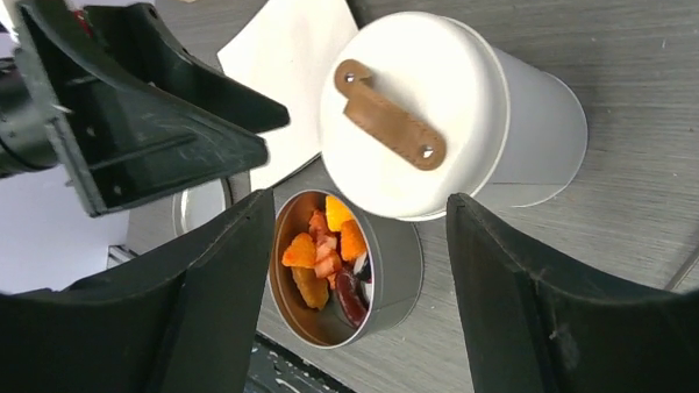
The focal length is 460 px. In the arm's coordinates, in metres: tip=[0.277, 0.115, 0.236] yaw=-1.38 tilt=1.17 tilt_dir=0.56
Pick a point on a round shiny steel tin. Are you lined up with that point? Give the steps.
Round shiny steel tin: pixel (401, 269)
Going straight down, the gripper lands at: (570, 209)
Gap right in the image ≈ -0.128 m
Gap up in the image ≈ -0.047 m
Image right, in the arm's axes = (cos(yaw), sin(yaw)) = (cos(-1.38), sin(-1.38)) = (0.190, -0.982)
Image up, in the arm's axes = (-sin(yaw), cos(yaw)) = (0.982, 0.190)
Move = gap right × image right + gap up × image up = -0.128 × (0.190, -0.982) + (-0.047) × (0.982, 0.190) = (-0.070, 0.117) m
New position = tip + move = (0.277, 0.115) + (-0.070, 0.117) = (0.207, 0.232) m
Length of the move = √((-0.070)² + 0.117²) = 0.136 m
Lined up (within 0.02 m)? 0.136 ≥ 0.02, so no
